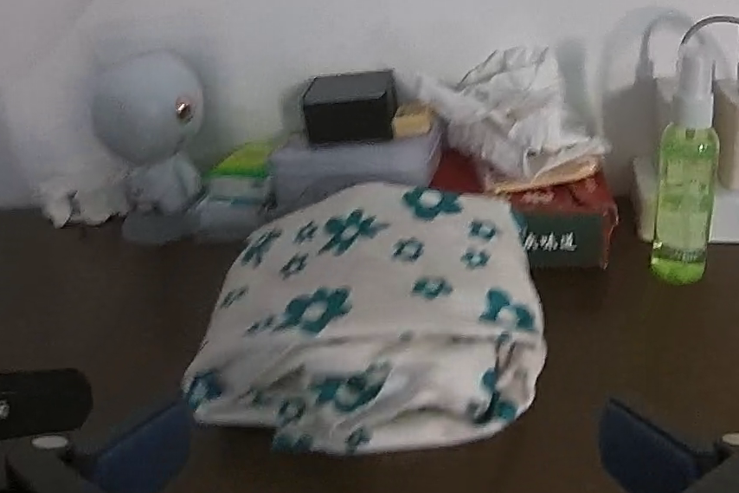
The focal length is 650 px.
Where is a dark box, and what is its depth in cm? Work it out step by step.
Position in the image: (342, 107)
Opposite edges: (303, 111), (396, 104)
Size in the image = √((396 - 303)² + (111 - 104)²) = 93 px
True size ≈ 5.8 cm
Distance = focal length · true size / size in the image = 650 · 5.8 / 93 = 40.5 cm
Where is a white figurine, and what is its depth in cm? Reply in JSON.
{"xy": [149, 100], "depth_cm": 41.6}
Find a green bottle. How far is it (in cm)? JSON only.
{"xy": [688, 158], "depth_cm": 31.1}
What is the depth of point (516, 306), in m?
0.262
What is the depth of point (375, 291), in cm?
26.0
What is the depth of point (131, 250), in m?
0.449
